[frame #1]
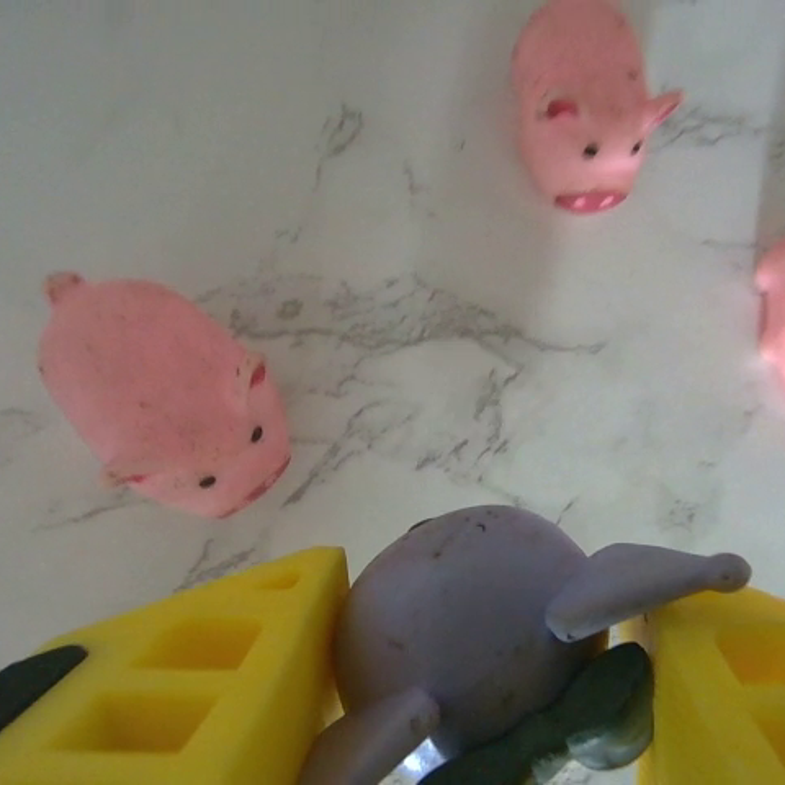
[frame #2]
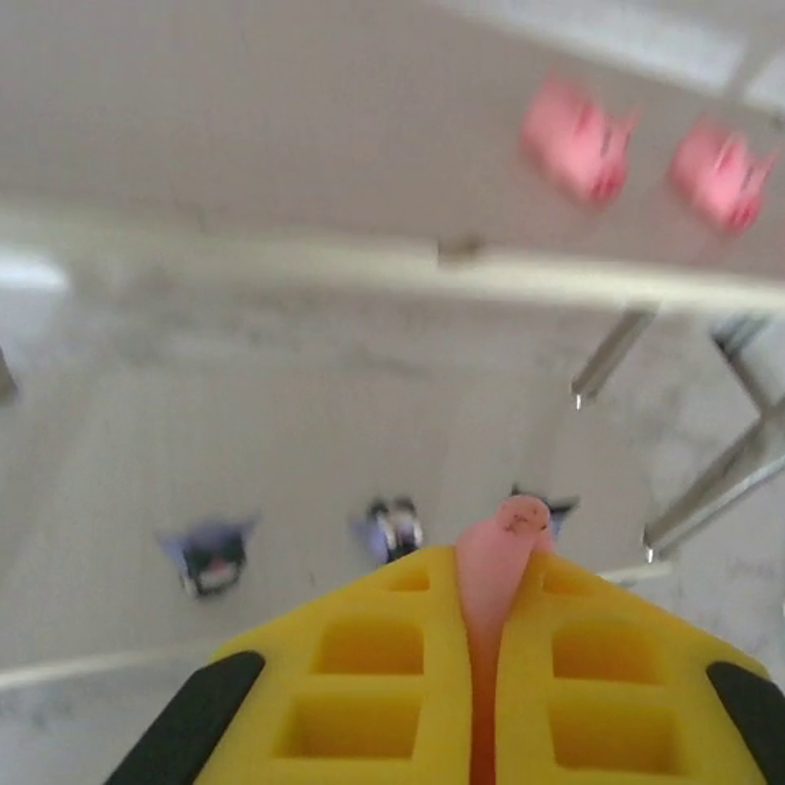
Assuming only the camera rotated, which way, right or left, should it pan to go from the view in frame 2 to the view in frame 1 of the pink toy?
right

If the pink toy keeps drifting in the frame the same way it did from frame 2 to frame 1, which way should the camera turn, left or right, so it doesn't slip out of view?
left

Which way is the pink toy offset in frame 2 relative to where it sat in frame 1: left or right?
right

